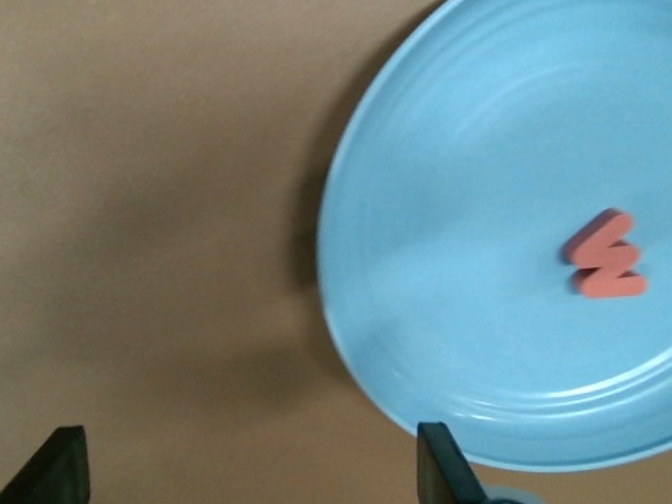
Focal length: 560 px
Estimate the camera's range to pixel x=96, y=77. In centimeters, please.
Answer: Around 18.2 centimeters.
Need depth of the red-pink letter located at x=606, y=256 from the camera. In centimeters, please.
Answer: Around 21.4 centimeters.
Range to the blue plate located at x=548, y=189? In centimeters, please.
Answer: Around 20.9 centimeters.
